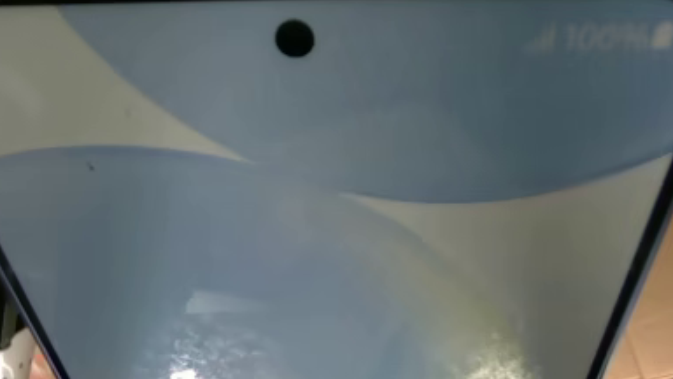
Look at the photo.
the surface at column 421, row 265 range from camera ... 2.6 inches
lens-to-surface at column 347, row 272 distance ... 2.6 inches
the surface at column 262, row 214 distance from lens ... 2.4 inches
the surface at column 191, row 258 depth value ... 2.6 inches
